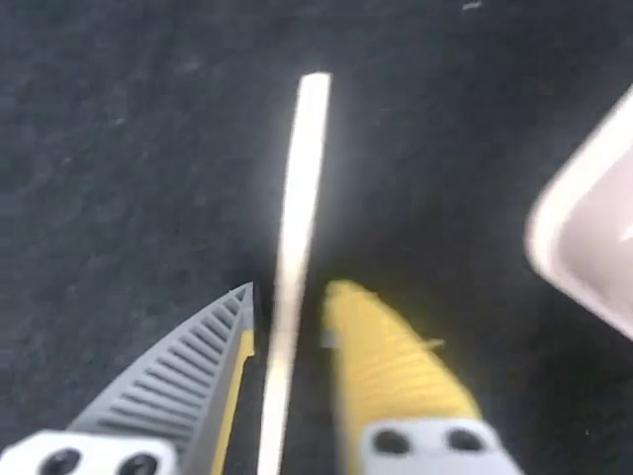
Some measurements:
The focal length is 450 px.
From the look of it, the loose chopstick at 297,197 is 12.7 cm from the camera.
Between point 510,395 and point 252,245, the greater distance from the camera belongs to point 510,395.
Taking depth into account, point 252,245 and the loose chopstick at 297,197 are 2.0 cm apart.
The scene depth at point 408,288 is 13.9 cm.
The vector from point 629,280 to point 408,288 has a length of 6.6 cm.
The distance between the lens and point 629,280 is 13.6 cm.
